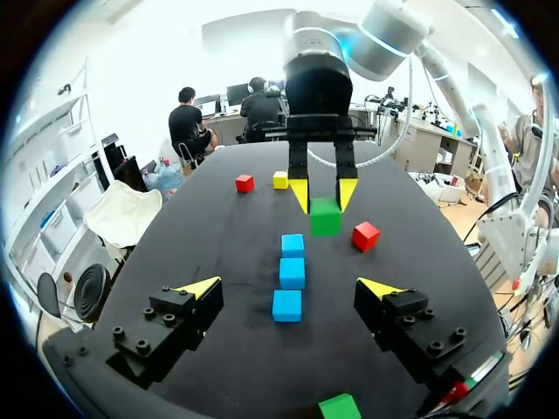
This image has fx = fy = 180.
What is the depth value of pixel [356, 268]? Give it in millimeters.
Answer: 243
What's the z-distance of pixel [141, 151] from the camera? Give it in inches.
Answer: 65
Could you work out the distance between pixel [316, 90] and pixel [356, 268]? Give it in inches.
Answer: 9
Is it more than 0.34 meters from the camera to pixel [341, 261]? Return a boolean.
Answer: False
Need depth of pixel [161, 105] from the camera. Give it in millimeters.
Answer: 1846
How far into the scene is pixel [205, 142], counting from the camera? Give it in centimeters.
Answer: 201
